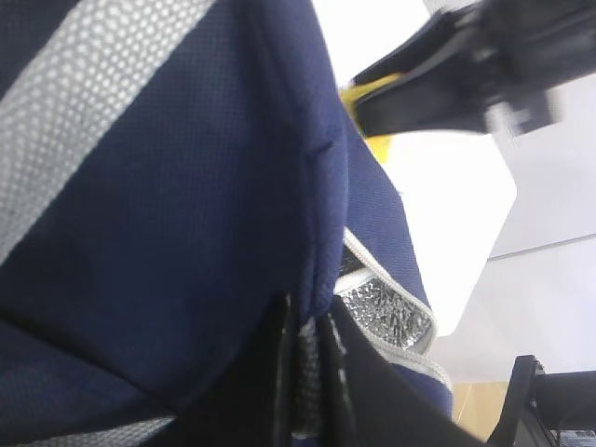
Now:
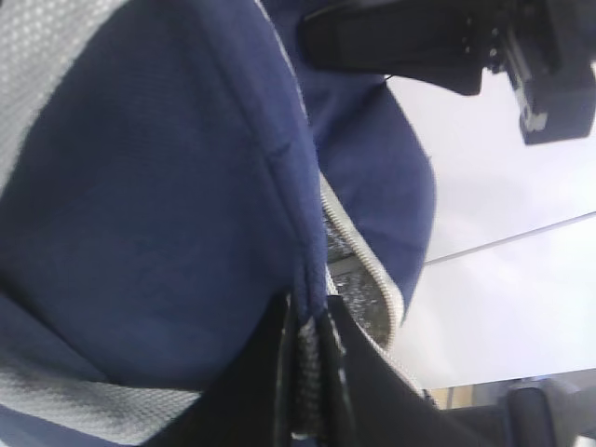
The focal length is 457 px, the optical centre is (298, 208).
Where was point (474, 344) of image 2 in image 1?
[569, 333]
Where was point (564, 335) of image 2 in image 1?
out of view
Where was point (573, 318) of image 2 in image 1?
out of view
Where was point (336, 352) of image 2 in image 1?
on the gripper
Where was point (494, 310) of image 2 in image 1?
[594, 300]
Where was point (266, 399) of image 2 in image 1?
on the gripper
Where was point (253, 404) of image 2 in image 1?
on the gripper
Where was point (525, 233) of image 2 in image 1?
out of view
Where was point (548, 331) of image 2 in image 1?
out of view
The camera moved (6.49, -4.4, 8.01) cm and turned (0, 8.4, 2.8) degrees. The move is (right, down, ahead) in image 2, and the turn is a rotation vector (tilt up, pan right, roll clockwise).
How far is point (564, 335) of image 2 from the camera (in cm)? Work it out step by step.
Match in image 1: out of view, so can't triangulate
Depth ~ 87.1 cm
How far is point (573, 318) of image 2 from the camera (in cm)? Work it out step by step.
Match in image 1: out of view, so can't triangulate
Depth ~ 84.6 cm
